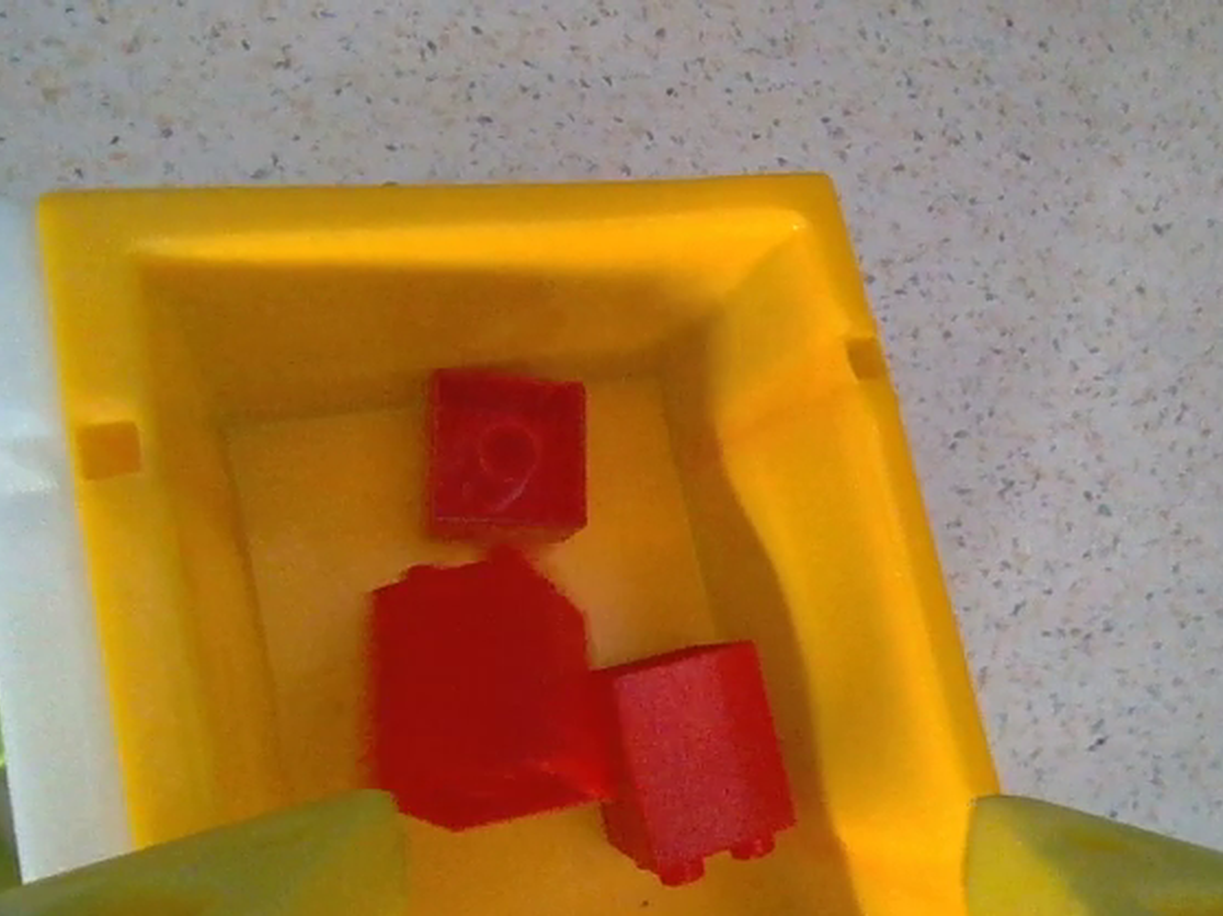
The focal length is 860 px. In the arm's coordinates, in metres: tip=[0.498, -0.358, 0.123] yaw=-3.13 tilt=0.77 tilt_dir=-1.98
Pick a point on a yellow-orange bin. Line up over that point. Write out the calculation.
Yellow-orange bin: pixel (847, 570)
Where the gripper would land: (549, 790)
Gap right in the picture: about 0.047 m
Gap up in the picture: about 0.038 m
Picture right, in the arm's axes = (cos(yaw), sin(yaw)) = (cos(-3.13), sin(-3.13)) = (-1.000, -0.012)
Picture up, in the arm's axes = (-sin(yaw), cos(yaw)) = (0.012, -1.000)
Move = gap right * picture right + gap up * picture up = 0.047 * (-1.000, -0.012) + 0.038 * (0.012, -1.000) = (-0.047, -0.039) m
Goal = tip + move = (0.498, -0.358) + (-0.047, -0.039) = (0.451, -0.397) m
Distance to move = sqrt((-0.047)^2 + (-0.039)^2) = 0.061 m
Lined up before moving (within 0.02 m)? 0.061 >= 0.02, so no
